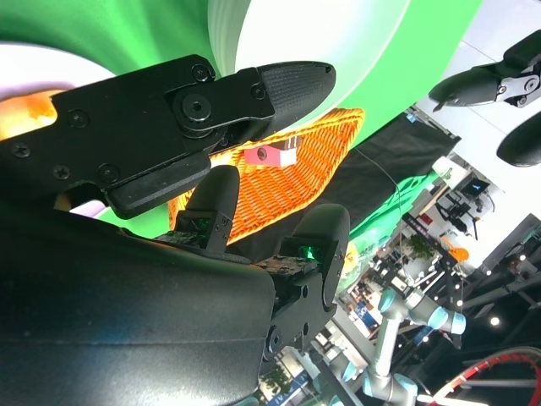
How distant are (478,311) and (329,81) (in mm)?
6422

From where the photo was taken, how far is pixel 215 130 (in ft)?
0.271

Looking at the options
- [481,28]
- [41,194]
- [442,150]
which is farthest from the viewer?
[481,28]

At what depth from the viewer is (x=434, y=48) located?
65.2 cm

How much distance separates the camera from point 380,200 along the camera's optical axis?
3.365 ft

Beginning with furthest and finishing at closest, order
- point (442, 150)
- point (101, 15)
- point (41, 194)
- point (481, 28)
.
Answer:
point (481, 28)
point (442, 150)
point (101, 15)
point (41, 194)

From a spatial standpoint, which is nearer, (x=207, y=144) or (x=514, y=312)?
(x=207, y=144)

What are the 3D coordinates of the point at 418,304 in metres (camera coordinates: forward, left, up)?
(1.102, -0.484, -0.347)

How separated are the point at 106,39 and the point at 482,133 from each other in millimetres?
2385

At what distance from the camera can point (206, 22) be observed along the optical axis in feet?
0.934

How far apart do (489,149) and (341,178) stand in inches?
63.98

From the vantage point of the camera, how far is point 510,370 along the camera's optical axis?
14.940ft

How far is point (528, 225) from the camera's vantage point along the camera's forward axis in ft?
16.223

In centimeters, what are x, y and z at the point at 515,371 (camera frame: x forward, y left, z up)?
(451.2, -332.8, -235.6)

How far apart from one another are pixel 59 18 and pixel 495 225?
6111 millimetres

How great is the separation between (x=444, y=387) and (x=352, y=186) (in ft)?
17.651

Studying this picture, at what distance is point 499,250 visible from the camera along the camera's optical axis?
5.186 m

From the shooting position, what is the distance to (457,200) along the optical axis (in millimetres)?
5299

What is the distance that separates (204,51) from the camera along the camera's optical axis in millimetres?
306

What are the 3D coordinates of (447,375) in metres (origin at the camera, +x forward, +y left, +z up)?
(5.234, -2.774, -2.791)

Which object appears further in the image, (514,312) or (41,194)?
(514,312)

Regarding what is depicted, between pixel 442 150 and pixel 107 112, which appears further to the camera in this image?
pixel 442 150
